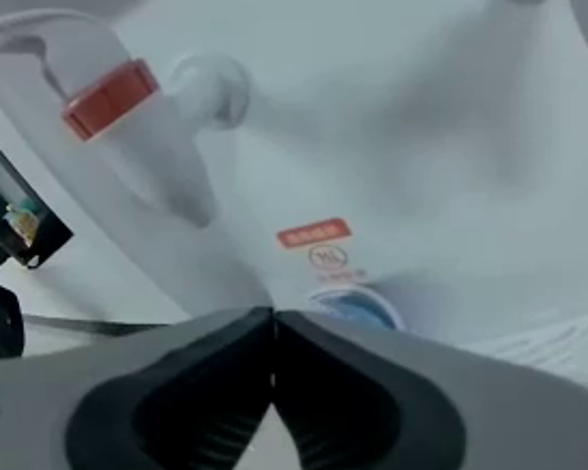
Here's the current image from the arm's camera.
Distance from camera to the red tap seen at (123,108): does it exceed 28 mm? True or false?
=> True.
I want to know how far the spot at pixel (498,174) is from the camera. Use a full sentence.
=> From the lens, the spot at pixel (498,174) is about 101 mm away.
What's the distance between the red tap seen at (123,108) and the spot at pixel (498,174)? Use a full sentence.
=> Between the red tap seen at (123,108) and the spot at pixel (498,174), the distance is 116 mm.
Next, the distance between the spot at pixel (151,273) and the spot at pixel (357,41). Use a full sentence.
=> Going straight from the spot at pixel (151,273) to the spot at pixel (357,41) covers 140 mm.
